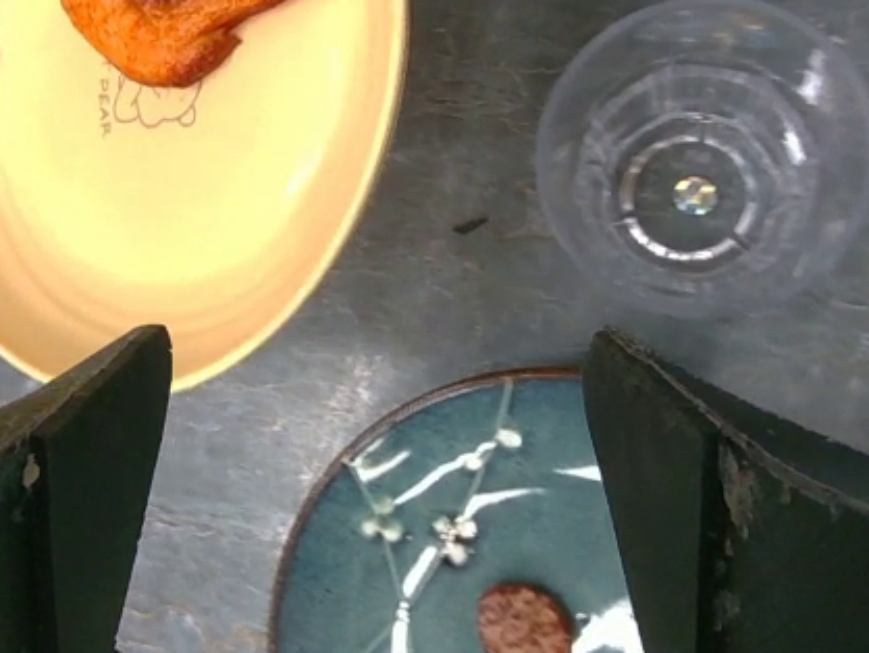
the tan plate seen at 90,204 from gripper fingertips: 0.157 m.
the food seen at 165,38 left/right from fingers: Left: 0.059 m.
